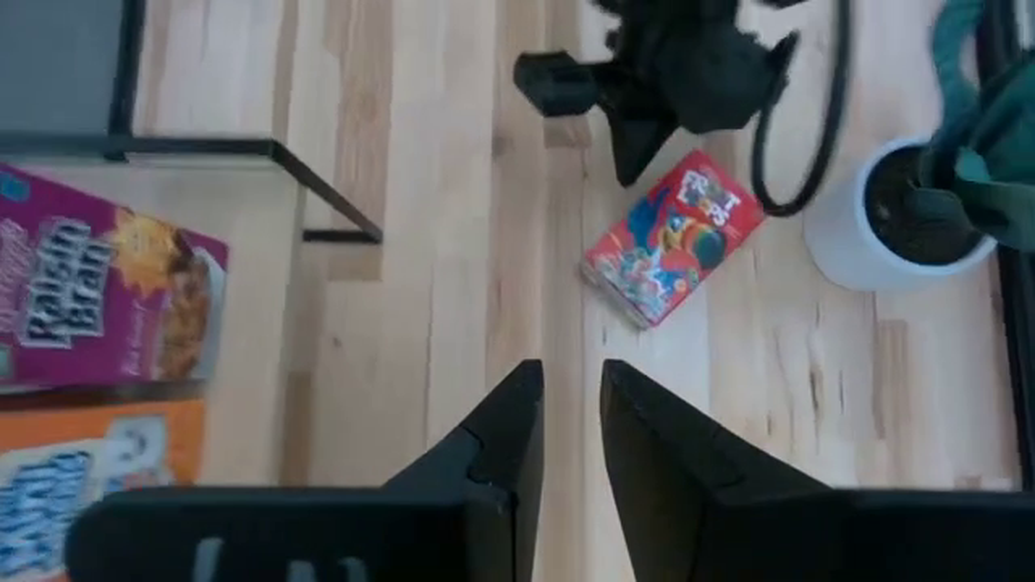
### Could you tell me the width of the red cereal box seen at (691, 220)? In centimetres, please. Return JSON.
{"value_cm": 7.4}

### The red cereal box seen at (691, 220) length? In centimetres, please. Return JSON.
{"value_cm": 12.7}

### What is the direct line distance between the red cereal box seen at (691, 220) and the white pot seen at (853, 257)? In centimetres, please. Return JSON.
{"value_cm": 11.6}

